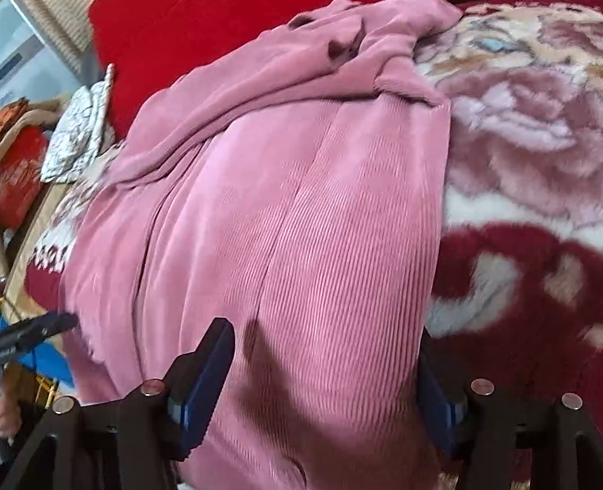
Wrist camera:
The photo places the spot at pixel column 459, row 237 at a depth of 11.4 cm.
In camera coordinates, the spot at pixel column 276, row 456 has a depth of 10.3 cm.
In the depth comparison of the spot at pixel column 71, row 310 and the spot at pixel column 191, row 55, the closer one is the spot at pixel column 71, row 310.
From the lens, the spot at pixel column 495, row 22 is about 18.4 cm away.
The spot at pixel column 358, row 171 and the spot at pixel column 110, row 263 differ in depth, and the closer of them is the spot at pixel column 358, row 171.
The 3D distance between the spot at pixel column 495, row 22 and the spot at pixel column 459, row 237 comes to 21.6 cm.
